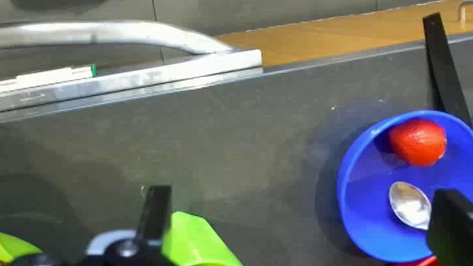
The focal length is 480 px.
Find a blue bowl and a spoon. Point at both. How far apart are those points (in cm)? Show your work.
Blue bowl: pixel (372, 168), depth ~ 45.0 cm
Spoon: pixel (407, 199), depth ~ 45.7 cm
Offset in the image plane ~ 4.6 cm
Depth offset = 45.7 - 45.0 = 0.7 cm
Total distance = sqrt(offset in the image plane**2 + depth offset**2) = sqrt(4.6**2 + 0.7**2) = 4.7 cm
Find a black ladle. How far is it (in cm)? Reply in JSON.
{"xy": [439, 56], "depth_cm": 43.6}
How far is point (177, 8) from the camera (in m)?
1.222
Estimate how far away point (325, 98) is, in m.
0.426
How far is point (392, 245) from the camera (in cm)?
45.2
